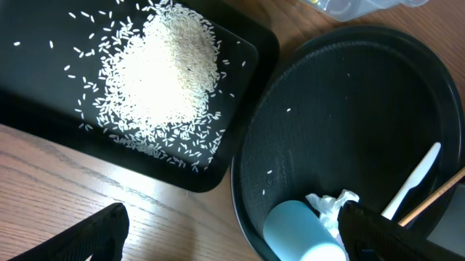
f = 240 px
**For the gripper to back away from the pale blue cup seen at <299, 239>, is the correct image-space direction up or down?**
up

**Moving left or right — which one takes the gripper toward the chopstick seen at <446, 185>?**
right

**Which way, left or right, should the pale blue cup seen at <299, 239> be dragged across the image to reach the shallow black tray seen at <41, 93>?**
left

**Answer down or up: on screen, which way is the pale blue cup seen at <299, 239> from the chopstick seen at <446, 185>?**
down

**Does sliding the chopstick seen at <446, 185> across to the shallow black tray seen at <41, 93> bring it closer to the camera or take it farther from the camera?**
closer

**Up or down: where is the chopstick seen at <446, 185> in the image relative to the shallow black tray seen at <41, 93>?**
down

**Compared with the pale blue cup seen at <299, 239>, is the chopstick seen at <446, 185> farther from the camera or closer to it?**
farther

